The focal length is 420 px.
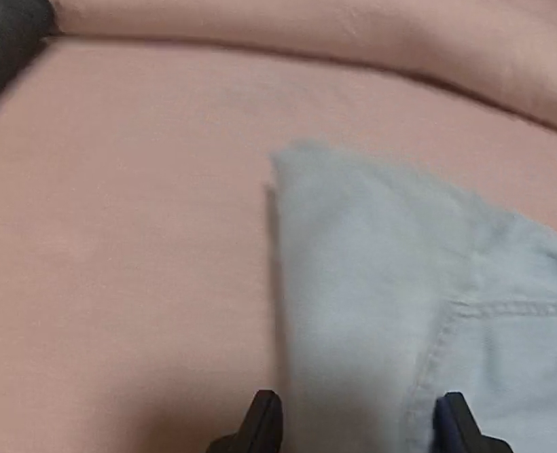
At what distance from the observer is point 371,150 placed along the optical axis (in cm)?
26.0

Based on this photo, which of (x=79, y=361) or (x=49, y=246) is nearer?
(x=79, y=361)

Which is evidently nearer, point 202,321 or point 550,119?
point 202,321

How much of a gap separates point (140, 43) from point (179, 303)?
28.6 cm

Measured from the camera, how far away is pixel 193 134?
26.1cm

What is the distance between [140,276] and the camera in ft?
0.608

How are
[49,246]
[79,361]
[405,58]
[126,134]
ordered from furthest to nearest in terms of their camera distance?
[405,58] → [126,134] → [49,246] → [79,361]

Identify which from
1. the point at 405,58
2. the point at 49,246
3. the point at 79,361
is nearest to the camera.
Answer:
the point at 79,361

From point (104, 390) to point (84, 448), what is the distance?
2.5 cm

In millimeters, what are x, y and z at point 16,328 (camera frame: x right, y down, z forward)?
(-123, 39, 162)

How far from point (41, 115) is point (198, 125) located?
13.1 cm

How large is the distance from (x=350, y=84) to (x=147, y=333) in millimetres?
243

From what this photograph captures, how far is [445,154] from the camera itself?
266mm

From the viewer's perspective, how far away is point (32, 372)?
0.148 meters

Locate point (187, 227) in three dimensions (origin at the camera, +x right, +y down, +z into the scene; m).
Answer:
(-0.046, -0.001, 0.207)

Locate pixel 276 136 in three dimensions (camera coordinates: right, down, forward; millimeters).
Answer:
(-3, -57, 263)

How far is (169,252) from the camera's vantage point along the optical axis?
0.643 feet

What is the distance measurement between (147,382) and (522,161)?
28.4 cm

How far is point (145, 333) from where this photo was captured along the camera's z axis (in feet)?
0.542

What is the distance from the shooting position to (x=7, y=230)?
0.655 ft

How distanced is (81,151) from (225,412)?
0.620 feet

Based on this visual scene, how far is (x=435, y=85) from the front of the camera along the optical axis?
1.095 feet
